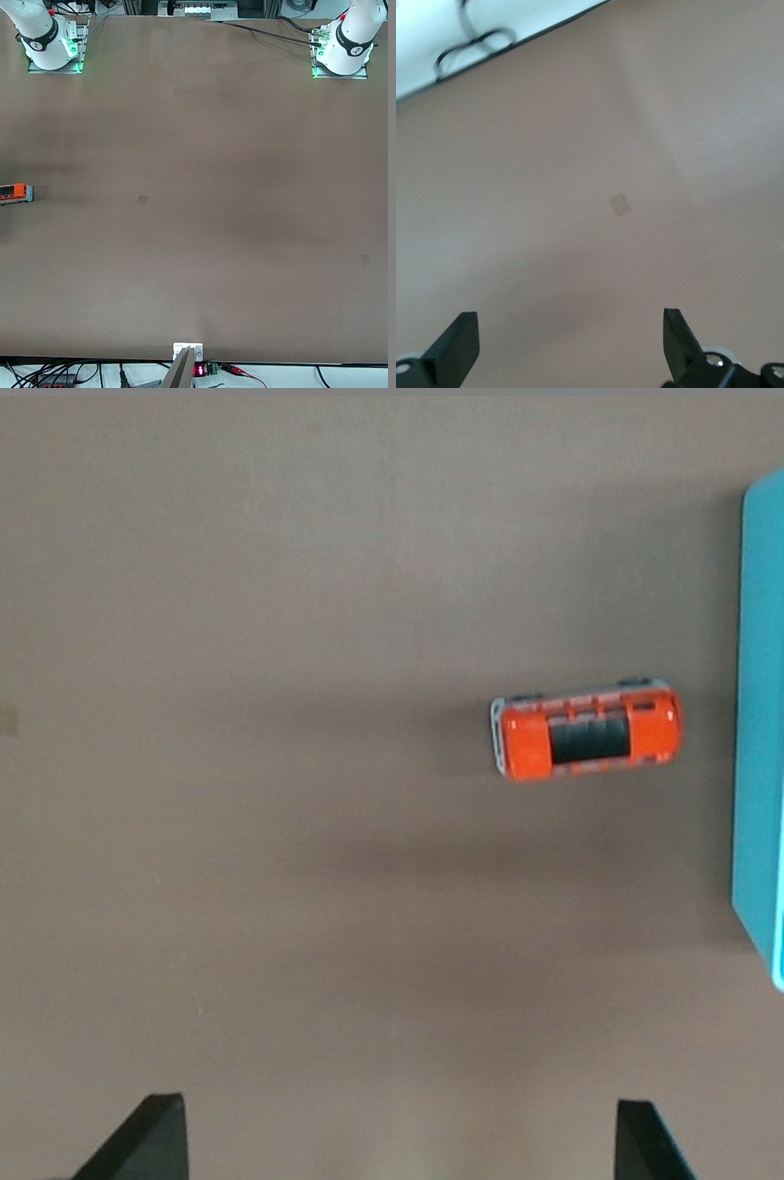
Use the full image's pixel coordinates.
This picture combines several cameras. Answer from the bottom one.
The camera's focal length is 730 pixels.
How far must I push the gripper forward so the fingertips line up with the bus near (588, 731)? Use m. 0.302 meters
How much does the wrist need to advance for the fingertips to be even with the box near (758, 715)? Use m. 0.287 meters
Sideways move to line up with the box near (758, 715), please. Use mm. 195 millimeters right
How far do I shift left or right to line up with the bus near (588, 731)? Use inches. 3.8 inches right
